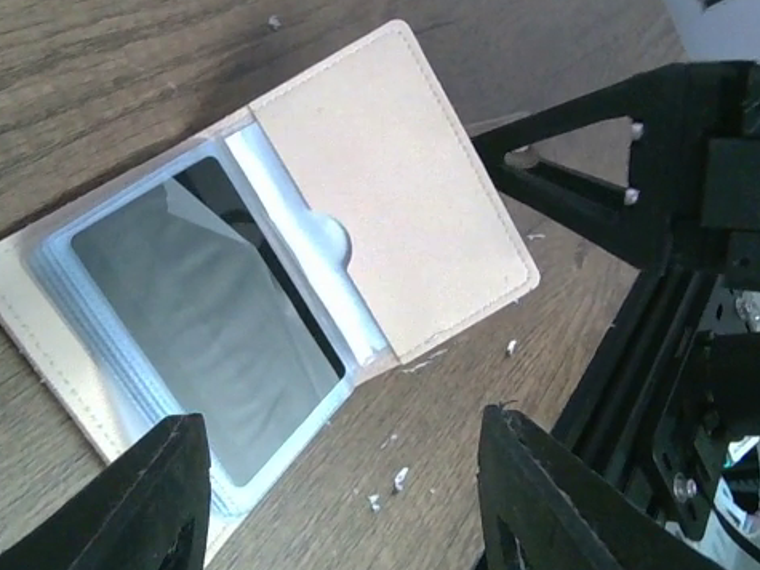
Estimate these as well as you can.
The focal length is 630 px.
- Is the closest approach of the TCP's axis to the holder at (399, 208) within 1.1 cm? True or false?
- False
- What's the distance to the holder at (399, 208) from the camera position?
- 20.7 cm
